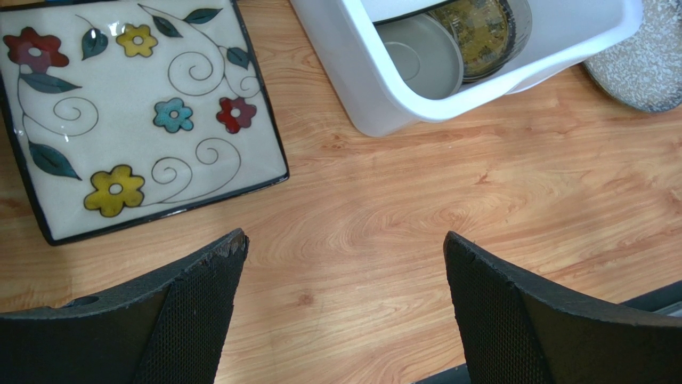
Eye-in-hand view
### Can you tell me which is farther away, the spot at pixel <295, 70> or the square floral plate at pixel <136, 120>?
The spot at pixel <295, 70>, I'd say.

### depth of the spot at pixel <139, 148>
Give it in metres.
Roughly 0.319 m.

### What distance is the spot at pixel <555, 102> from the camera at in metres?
It's 0.496 m away.

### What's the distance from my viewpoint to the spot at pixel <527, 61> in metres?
I'd estimate 0.401 m.

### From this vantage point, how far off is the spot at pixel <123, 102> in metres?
0.322 m or so.

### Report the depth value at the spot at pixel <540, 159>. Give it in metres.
0.471 m or so.

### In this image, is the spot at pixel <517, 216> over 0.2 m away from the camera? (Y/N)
Y

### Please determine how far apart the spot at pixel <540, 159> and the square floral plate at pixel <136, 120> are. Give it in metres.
0.487 m

